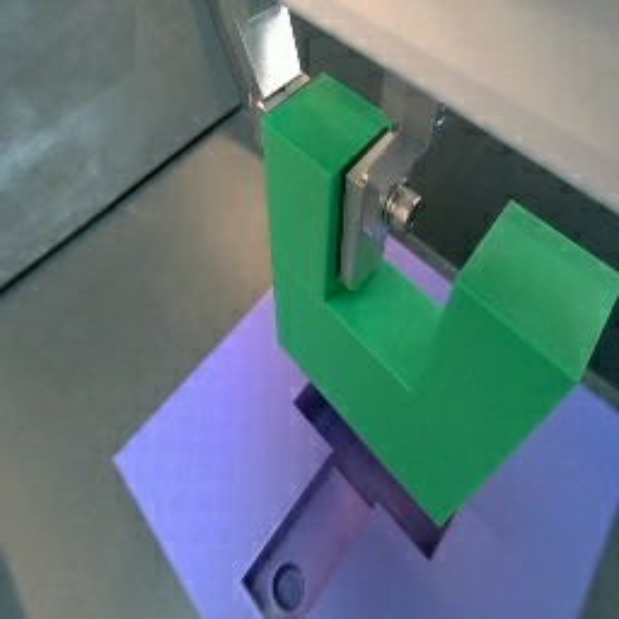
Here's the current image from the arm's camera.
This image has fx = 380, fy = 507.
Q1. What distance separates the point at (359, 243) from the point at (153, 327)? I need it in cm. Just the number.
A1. 26.8

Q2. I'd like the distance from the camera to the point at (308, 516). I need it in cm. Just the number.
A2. 23.4

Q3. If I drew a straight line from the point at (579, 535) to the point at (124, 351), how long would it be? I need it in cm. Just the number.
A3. 34.1

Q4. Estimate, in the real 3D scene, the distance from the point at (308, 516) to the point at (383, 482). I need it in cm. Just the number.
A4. 5.7

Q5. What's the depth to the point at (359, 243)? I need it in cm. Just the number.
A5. 12.6

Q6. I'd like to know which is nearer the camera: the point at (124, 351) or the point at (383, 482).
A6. point at (383, 482)

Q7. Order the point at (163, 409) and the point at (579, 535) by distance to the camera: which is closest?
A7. point at (579, 535)

